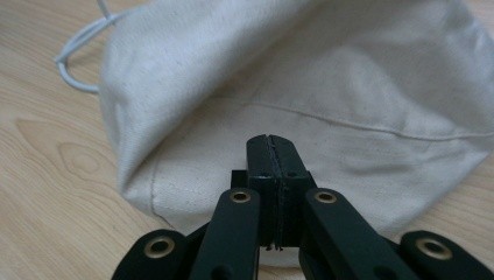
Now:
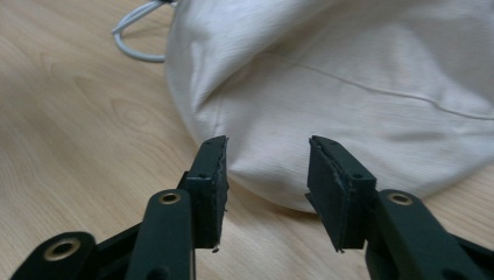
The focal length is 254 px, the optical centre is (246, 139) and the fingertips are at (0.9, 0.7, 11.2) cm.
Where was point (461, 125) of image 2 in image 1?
[425, 151]
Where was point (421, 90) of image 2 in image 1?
[382, 120]
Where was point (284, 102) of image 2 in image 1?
[241, 147]
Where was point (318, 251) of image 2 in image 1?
out of view
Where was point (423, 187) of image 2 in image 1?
[392, 224]
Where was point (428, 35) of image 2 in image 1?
[384, 59]
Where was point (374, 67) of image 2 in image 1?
[332, 96]
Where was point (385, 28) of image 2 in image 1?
[338, 55]
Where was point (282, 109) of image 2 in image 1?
[240, 154]
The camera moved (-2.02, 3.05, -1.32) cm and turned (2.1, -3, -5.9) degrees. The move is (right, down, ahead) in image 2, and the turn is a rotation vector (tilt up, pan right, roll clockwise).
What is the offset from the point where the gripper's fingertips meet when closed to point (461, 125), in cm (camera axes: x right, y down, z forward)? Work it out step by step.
Same point in image 1: (425, 151)
Lens distortion: small
Without the rotation = (425, 151) rotated by (-2.1, 3, 5.9) degrees = (444, 181)
Disparity in y = 181 - 125 = 56 px
Pixels from centre = 181 - 139 = 42 px
Depth = (focal length * move down - pixels from centre * move ahead) / disparity = (254 * 3.05 - 42 * (-1.32)) / 56 = (774.7 - (-55.44)) / 56 = 830.14 / 56 = 14.8 cm
Right of the camera ≈ 12.7 cm
Down from the camera ≈ -0.8 cm
From the fingertips = (right, down, depth) - fingertips = (12.7, -0.8, 14.8) - (0.9, 0.7, 11.2) = (11.8, -1.5, 3.6) cm
Between the fingers? no
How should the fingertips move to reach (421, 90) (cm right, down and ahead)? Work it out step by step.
Same point in image 1: (382, 120)
Lens distortion: small
Without the rotation = (382, 120) rotated by (-2.1, 3, 5.9) degrees = (400, 144)
Disparity in y = 144 - 90 = 54 px
Pixels from centre = 144 - 139 = 5 px
Depth = (focal length * move down - pixels from centre * move ahead) / disparity = (254 * 3.05 - 5 * (-1.32)) / 54 = (774.7 - (-6.6)) / 54 = 781.3 / 54 = 14.5 cm
Right of the camera = (x - centre x) * depth / focal length = (421 - 246) * 14.5 / 254 = 10.0 cm
Down from the camera = (y - centre y) * depth / focal length = (90 - 139) * 14.5 / 254 = -2.8 cm
From the fingertips = (right, down, depth) - fingertips = (10.0, -2.8, 14.5) - (0.9, 0.7, 11.2) = (9.1, -3.5, 3.3) cm
Between the fingers? no
